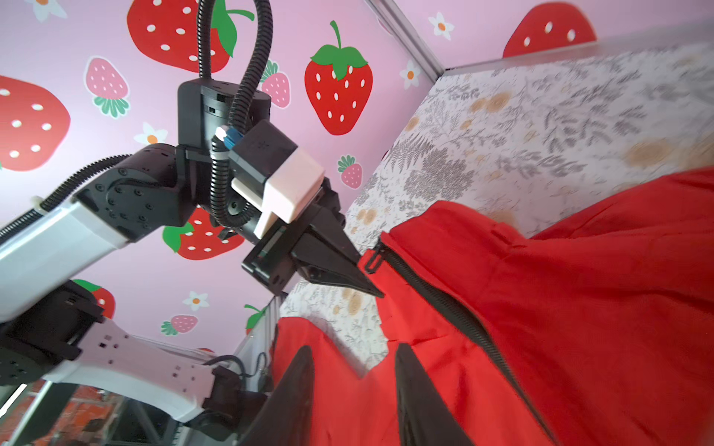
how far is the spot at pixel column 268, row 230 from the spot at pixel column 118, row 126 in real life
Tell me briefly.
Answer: Approximately 55.1 centimetres.
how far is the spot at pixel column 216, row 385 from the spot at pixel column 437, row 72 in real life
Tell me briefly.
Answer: Approximately 78.6 centimetres.
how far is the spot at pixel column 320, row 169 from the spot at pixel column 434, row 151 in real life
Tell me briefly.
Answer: Approximately 39.7 centimetres.
